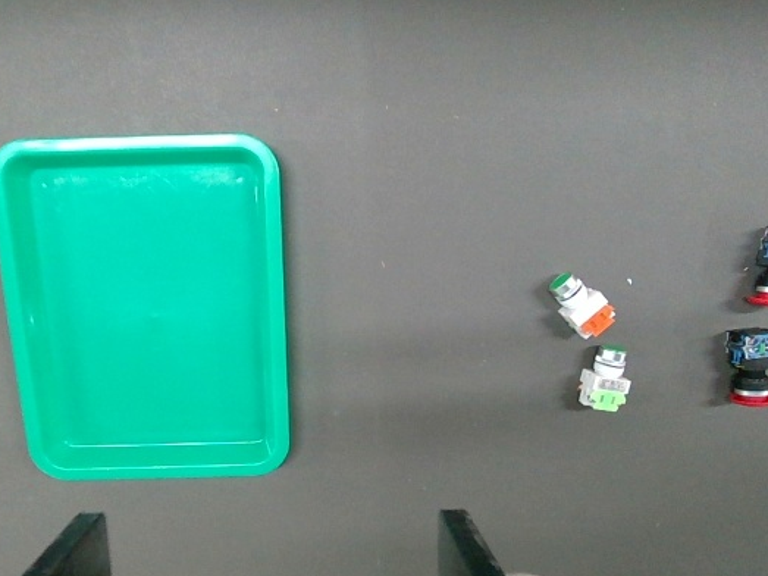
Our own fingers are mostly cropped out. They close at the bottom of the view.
Teleop check — nudging the hand 260 millimetres forward, would it still be short of the green tray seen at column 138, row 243?
=> yes
Which side of the fingers is the green tray on, and how far over?
=> 158 millimetres left
How far should the fingers shift up or down, in the wrist frame, to be in line with the green tray?
=> 116 millimetres up
